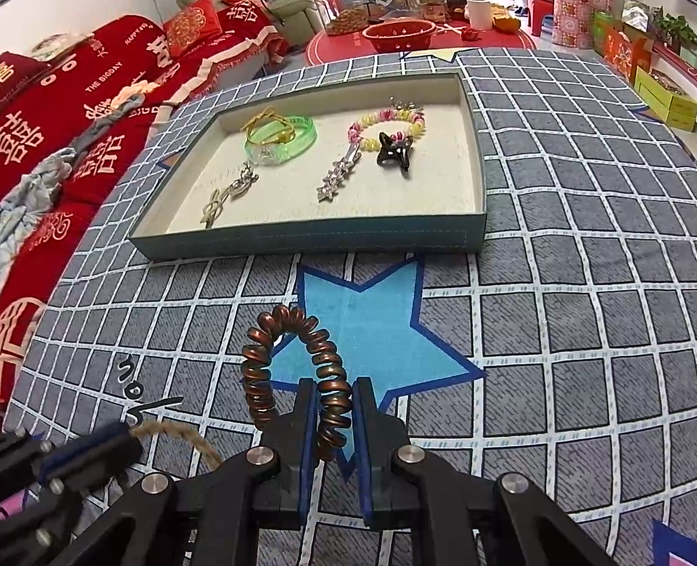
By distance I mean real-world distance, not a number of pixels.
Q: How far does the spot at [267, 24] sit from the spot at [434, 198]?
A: 89.9 in.
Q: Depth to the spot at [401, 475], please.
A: 2.8 in.
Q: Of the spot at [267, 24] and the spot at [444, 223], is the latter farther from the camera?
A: Nope.
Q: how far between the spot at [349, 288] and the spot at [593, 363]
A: 6.0 in.
